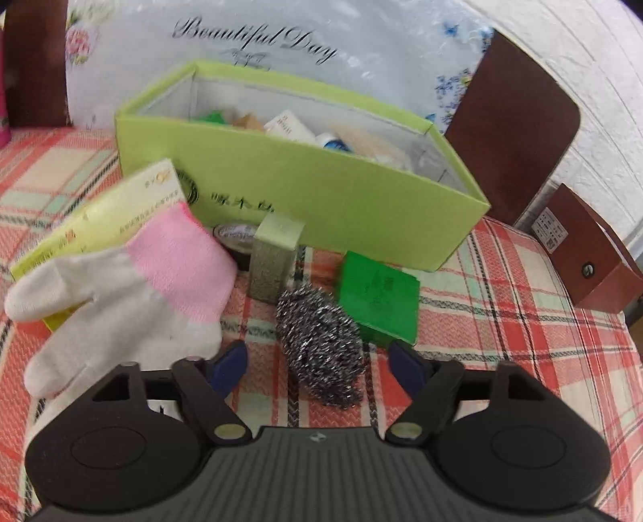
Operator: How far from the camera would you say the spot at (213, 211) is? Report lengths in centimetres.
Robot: 20
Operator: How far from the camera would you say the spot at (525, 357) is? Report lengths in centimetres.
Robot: 24
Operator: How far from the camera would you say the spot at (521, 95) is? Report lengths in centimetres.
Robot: 26
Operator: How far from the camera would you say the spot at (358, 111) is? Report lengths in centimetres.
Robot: 28
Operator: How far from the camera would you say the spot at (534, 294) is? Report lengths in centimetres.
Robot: 30
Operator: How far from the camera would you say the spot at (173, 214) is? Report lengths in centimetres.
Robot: 16
